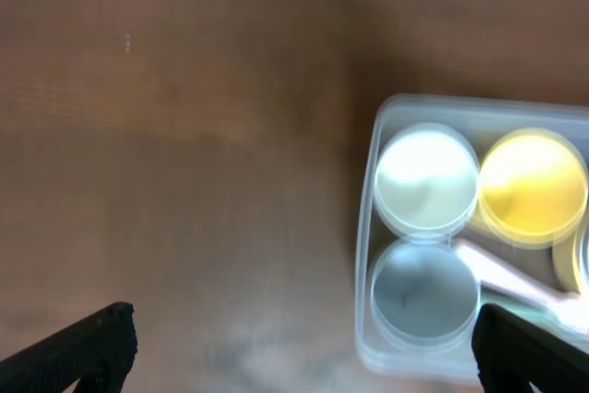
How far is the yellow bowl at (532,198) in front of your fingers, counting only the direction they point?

Projected onto the approach axis, the distance from the fingertips to the yellow bowl at (532,198) comes to 18.4 cm.

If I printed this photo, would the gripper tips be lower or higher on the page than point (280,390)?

The gripper tips are higher in the photo.

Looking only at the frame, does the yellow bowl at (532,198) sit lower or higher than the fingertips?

The yellow bowl at (532,198) is higher in the frame.

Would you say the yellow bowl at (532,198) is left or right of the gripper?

To reach the yellow bowl at (532,198), the hand has to go right.

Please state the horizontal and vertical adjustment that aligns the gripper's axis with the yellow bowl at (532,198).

To center the yellow bowl at (532,198) on the tool axis, the gripper moves 18.9 cm right and 5.3 cm down.

